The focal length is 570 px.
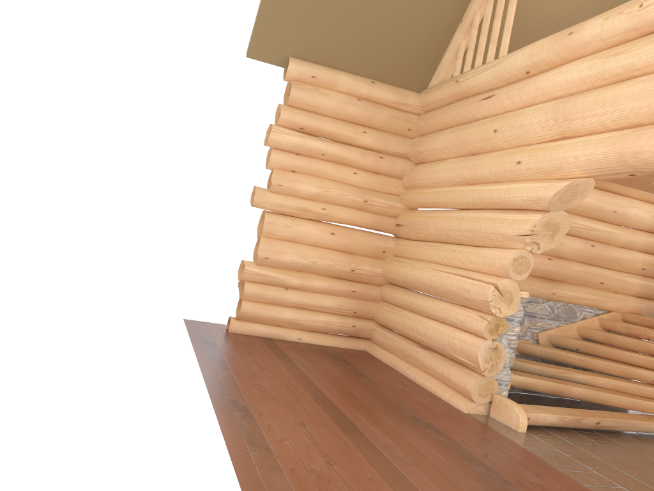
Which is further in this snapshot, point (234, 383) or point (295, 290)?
point (295, 290)

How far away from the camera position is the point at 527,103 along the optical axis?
6.75 m

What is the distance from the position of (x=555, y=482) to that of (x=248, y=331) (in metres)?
5.19

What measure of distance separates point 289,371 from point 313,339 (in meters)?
2.23

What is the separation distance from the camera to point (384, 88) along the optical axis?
9.22m

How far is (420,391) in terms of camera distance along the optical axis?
723 cm

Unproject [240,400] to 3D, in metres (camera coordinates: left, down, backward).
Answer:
(0.83, 1.48, -5.42)

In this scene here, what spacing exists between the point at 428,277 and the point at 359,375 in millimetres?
1650

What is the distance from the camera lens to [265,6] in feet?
27.1

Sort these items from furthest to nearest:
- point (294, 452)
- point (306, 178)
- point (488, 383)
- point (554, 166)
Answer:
point (306, 178) > point (488, 383) > point (554, 166) > point (294, 452)

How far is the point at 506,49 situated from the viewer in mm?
7626

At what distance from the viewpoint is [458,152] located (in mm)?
8032

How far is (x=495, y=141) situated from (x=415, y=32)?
105 inches

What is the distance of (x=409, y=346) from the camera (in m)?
8.25

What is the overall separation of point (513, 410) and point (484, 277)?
1.55 metres

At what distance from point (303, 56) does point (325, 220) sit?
8.53 feet

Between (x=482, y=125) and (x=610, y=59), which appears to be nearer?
(x=610, y=59)

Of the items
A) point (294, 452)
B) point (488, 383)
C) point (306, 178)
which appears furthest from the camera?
point (306, 178)

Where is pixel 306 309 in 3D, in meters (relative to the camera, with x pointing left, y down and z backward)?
(0.33, 1.03, -9.19)

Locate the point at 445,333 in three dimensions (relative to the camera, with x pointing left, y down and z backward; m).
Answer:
(-1.53, 1.13, -7.30)

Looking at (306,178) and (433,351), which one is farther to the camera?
(306,178)

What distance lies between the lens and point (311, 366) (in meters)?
7.52

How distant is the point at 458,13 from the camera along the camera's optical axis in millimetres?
8637
